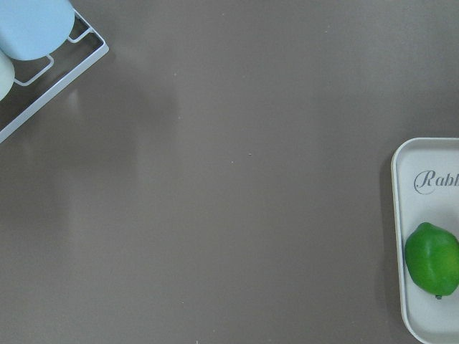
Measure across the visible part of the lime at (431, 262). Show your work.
Actual size ≈ 6.9 cm
Edge pixels: (431, 223), (431, 294)
Apparent size = 294 - 223 = 71 px
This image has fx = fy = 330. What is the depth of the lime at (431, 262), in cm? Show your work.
Depth = focal length * actual size / apparent size = 330 * 6.9 / 71 = 32.1 cm
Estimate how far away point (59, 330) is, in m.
0.342
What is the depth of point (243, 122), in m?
0.385
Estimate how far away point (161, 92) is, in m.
0.388
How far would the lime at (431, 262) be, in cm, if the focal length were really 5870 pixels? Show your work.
Depth = focal length * actual size / apparent size = 5870 * 6.9 / 71 = 570.5 cm
